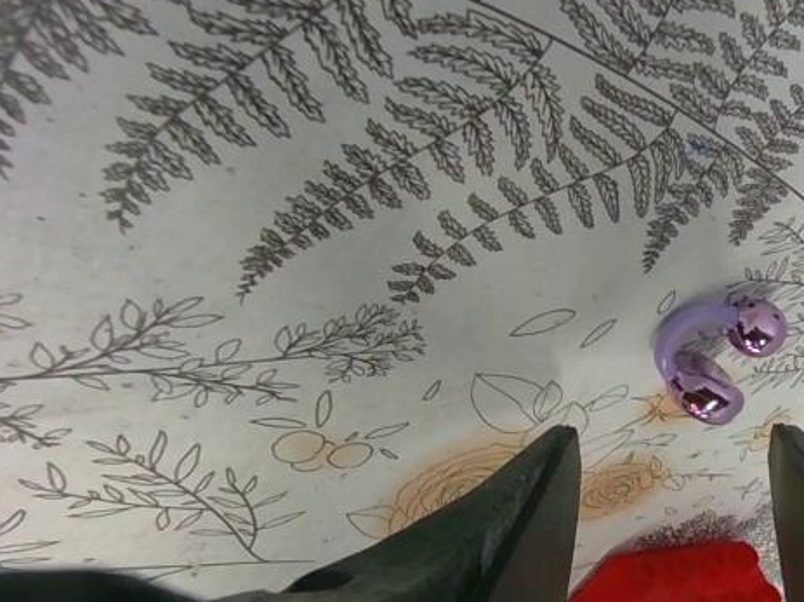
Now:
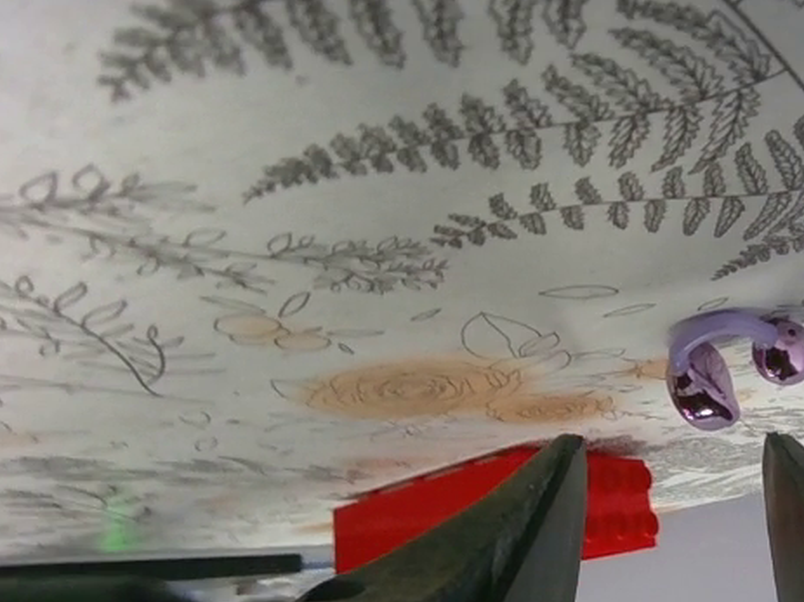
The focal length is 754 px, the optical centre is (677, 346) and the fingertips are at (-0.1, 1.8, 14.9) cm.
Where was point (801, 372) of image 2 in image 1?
[777, 337]
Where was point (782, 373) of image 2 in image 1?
[759, 342]
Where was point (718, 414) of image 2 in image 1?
[722, 405]
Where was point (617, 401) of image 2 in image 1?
[665, 461]
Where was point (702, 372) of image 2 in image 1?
[694, 372]
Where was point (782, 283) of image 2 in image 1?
[710, 257]
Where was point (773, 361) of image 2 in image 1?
[749, 337]
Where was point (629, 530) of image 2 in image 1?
out of view
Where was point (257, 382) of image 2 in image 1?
[336, 520]
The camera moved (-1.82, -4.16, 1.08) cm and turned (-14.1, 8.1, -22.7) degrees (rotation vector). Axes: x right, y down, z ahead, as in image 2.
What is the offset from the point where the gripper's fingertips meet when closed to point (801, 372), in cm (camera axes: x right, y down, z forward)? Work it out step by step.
Same point in image 1: (777, 337)
Lens distortion: small
Without the rotation = (777, 337) rotated by (14.1, -8.1, 22.7) degrees = (706, 172)
Disparity in y = 172 - 372 = -200 px
Pixels from centre = 172 - 346 = -174 px
Depth = (focal length * move down - pixels from centre * move ahead) / disparity = (754 * (-4.16) - (-174) * 1.08) / (-200) = (-3136.64 - (-187.92)) / (-200) = -2948.72 / (-200) = 14.7 cm
Right of the camera = (x - centre x) * depth / focal length = (801 - 677) * 14.7 / 754 = 2.4 cm
Down from the camera = (y - centre y) * depth / focal length = (372 - 346) * 14.7 / 754 = 0.5 cm
Offset = (right, down, depth) - fingertips = (2.4, 0.5, 14.7) - (-0.1, 1.8, 14.9) = (2.5, -1.3, -0.2) cm
Is that point where the fingertips would close? maybe
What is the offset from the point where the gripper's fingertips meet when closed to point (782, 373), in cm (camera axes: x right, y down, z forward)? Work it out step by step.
Same point in image 1: (759, 342)
Lens distortion: small
Without the rotation = (759, 342) rotated by (14.1, -8.1, 22.7) degrees = (687, 170)
Disparity in y = 170 - 373 = -203 px
Pixels from centre = 170 - 346 = -176 px
Depth = (focal length * move down - pixels from centre * move ahead) / disparity = (754 * (-4.16) - (-176) * 1.08) / (-203) = (-3136.64 - (-190.08)) / (-203) = -2946.56 / (-203) = 14.5 cm
Right of the camera = (x - centre x) * depth / focal length = (782 - 677) * 14.5 / 754 = 2.0 cm
Down from the camera = (y - centre y) * depth / focal length = (373 - 346) * 14.5 / 754 = 0.5 cm
Offset = (right, down, depth) - fingertips = (2.0, 0.5, 14.5) - (-0.1, 1.8, 14.9) = (2.1, -1.3, -0.4) cm
Is that point where the fingertips would close? maybe
